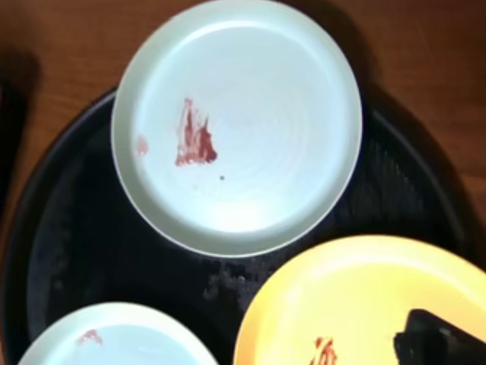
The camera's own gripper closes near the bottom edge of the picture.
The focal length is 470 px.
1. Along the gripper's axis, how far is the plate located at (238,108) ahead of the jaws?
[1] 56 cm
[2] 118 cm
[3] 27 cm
[3]
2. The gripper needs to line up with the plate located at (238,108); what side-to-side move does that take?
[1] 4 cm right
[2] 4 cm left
[1]
